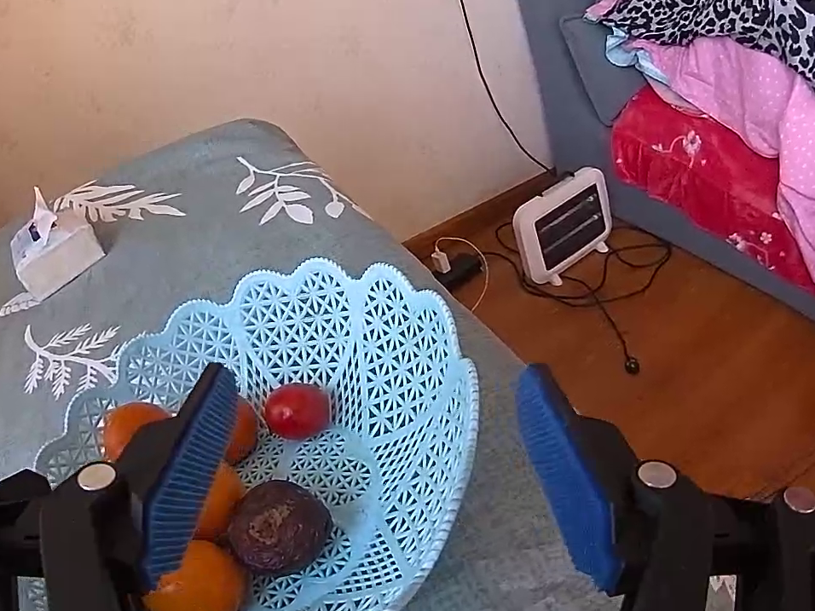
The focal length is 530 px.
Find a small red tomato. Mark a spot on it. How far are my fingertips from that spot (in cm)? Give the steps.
Where the fingertips would meet: at (376, 385), depth ~ 12.9 cm
Small red tomato: at (294, 410), depth ~ 22.9 cm
Ahead = object depth - fingertip depth = 22.9 - 12.9 = 10.0 cm
Right of the fingertips ~ -3.7 cm
Down from the fingertips ~ 4.1 cm
Distance = sqrt(ahead**2 + right**2 + down**2) = sqrt(10.0**2 + (-3.7)**2 + 4.1**2) = 11.4 cm
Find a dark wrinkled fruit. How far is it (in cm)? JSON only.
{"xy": [280, 525], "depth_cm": 17.2}
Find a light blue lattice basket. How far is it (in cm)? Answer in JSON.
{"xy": [389, 468], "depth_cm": 20.4}
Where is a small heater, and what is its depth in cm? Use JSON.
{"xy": [564, 221], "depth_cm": 135.3}
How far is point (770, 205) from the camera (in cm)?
91.9
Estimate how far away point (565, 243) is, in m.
1.38
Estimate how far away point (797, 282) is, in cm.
88.6
